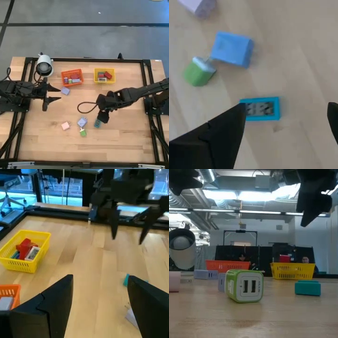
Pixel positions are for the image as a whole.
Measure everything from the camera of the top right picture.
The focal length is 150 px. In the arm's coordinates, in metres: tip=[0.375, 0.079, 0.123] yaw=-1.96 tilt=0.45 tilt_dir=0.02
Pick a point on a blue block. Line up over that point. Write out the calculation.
Blue block: pixel (232, 48)
Spot straight below the gripper: (296, 99)
Gap right in the picture ≈ -0.096 m
Gap up in the picture ≈ 0.078 m
Picture right, in the arm's axes = (cos(yaw), sin(yaw)) = (cos(-1.96), sin(-1.96)) = (-0.379, -0.925)
Picture up, in the arm's axes = (-sin(yaw), cos(yaw)) = (0.925, -0.379)
Move = gap right × picture right + gap up × picture up = -0.096 × (-0.379, -0.925) + 0.078 × (0.925, -0.379) = (0.109, 0.059) m
Target = tip + move = (0.375, 0.079) + (0.109, 0.059) = (0.484, 0.138) m
Length of the move = √(0.109² + 0.059²) = 0.124 m
Lined up before the move (within 0.02 m)? 0.124 ≥ 0.02, so no
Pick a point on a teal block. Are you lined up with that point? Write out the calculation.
Teal block: pixel (259, 109)
Spot straight below the gripper: (296, 99)
Gap right in the picture ≈ -0.057 m
Gap up in the picture ≈ -0.015 m
Picture right, in the arm's axes = (cos(yaw), sin(yaw)) = (cos(-1.96), sin(-1.96)) = (-0.379, -0.925)
Picture up, in the arm's axes = (-sin(yaw), cos(yaw)) = (0.925, -0.379)
Move = gap right × picture right + gap up × picture up = -0.057 × (-0.379, -0.925) + (-0.015) × (0.925, -0.379) = (0.008, 0.058) m
Target = tip + move = (0.375, 0.079) + (0.008, 0.058) = (0.383, 0.137) m
Length of the move = √(0.008² + 0.058²) = 0.059 m
Lined up (within 0.02 m)? 0.059 ≥ 0.02, so no
